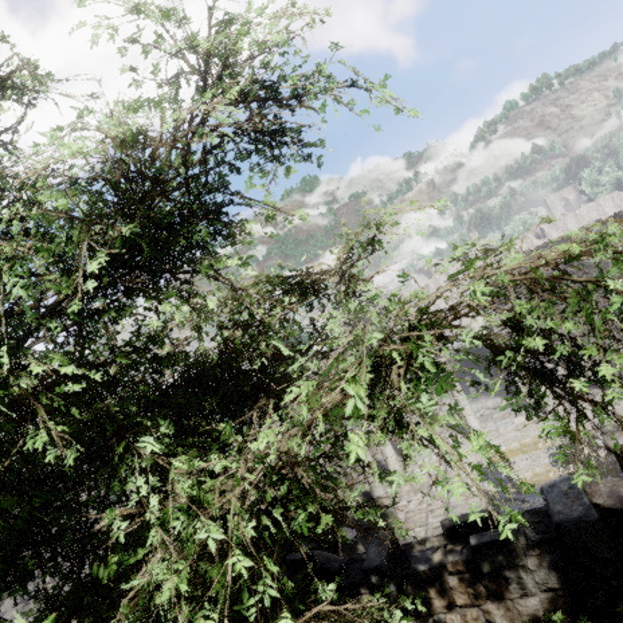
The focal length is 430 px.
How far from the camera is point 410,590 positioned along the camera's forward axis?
19.3 feet

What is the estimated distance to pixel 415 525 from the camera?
54.1 feet

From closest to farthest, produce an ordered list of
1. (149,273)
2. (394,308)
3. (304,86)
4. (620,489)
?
(304,86)
(149,273)
(394,308)
(620,489)

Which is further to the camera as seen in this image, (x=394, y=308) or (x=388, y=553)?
(x=388, y=553)

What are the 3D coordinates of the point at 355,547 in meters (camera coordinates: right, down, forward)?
(1.20, 6.60, 12.94)

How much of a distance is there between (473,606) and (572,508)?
1729mm

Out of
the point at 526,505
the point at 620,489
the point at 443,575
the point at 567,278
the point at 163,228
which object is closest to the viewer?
the point at 567,278

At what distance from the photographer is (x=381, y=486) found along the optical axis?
1619 cm

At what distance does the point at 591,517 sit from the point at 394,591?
255 centimetres

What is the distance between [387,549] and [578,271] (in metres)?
21.1

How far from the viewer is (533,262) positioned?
295 centimetres

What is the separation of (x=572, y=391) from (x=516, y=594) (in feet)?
13.6

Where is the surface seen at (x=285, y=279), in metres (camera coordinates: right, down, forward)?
(-0.41, -0.50, 6.47)

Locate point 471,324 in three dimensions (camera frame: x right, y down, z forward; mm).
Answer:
(24131, 1574, 66444)

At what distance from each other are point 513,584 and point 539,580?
0.29m

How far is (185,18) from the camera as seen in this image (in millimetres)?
2728

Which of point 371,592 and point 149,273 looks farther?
point 371,592

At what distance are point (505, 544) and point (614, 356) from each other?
4225 mm

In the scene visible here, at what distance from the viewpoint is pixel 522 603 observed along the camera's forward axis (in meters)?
5.51

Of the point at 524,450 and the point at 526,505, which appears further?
the point at 524,450

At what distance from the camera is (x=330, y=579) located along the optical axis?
643cm

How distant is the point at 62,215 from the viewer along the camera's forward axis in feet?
8.93

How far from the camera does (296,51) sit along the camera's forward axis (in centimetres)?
321
